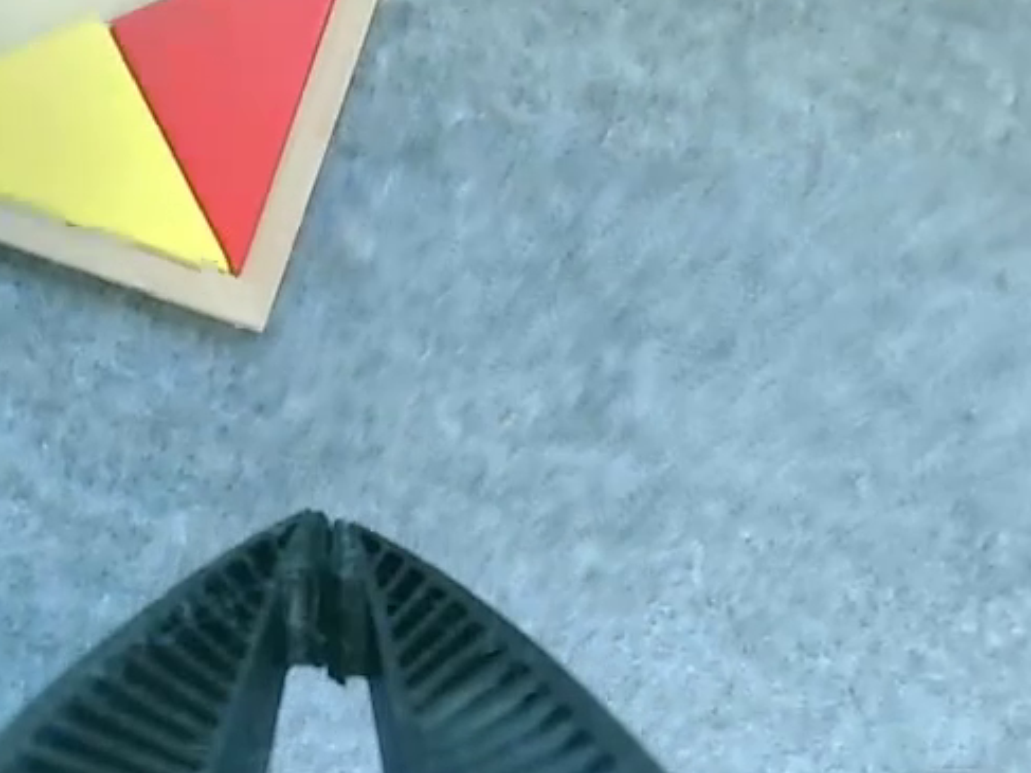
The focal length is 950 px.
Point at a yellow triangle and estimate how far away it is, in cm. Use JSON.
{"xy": [47, 128], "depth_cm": 22.5}
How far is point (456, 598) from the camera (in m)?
0.108
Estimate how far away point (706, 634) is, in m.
0.248
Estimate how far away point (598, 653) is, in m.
0.245
